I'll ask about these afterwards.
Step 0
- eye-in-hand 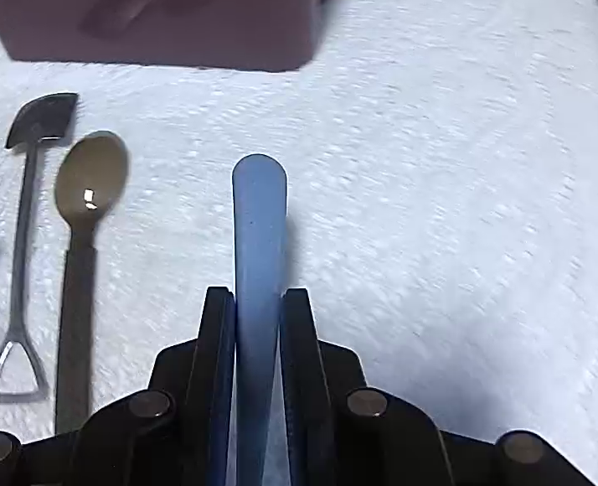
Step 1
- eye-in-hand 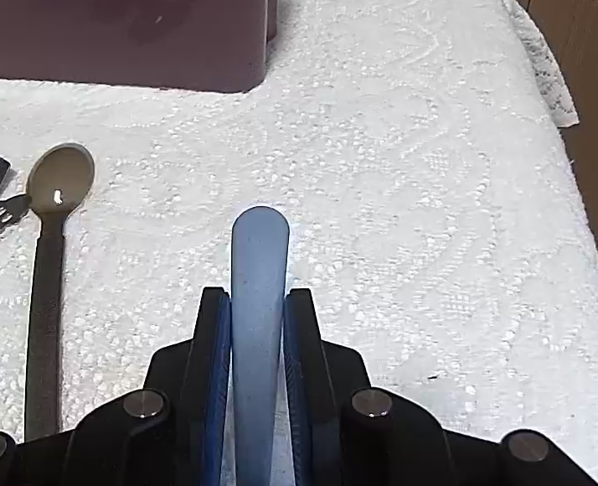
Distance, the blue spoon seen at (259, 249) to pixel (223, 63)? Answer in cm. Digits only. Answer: 14.7
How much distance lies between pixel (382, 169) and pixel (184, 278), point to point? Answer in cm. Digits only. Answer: 9.9
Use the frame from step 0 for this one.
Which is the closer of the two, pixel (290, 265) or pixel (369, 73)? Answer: pixel (290, 265)
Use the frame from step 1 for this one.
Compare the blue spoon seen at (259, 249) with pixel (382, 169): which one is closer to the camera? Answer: blue spoon seen at (259, 249)
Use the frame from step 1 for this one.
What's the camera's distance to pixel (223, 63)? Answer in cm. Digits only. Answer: 24.3
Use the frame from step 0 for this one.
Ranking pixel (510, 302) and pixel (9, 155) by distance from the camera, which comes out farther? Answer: pixel (9, 155)
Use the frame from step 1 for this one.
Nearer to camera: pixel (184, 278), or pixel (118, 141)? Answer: pixel (184, 278)
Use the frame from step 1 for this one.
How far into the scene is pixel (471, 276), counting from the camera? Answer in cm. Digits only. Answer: 18.9
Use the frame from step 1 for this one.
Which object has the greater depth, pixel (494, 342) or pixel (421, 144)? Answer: pixel (421, 144)
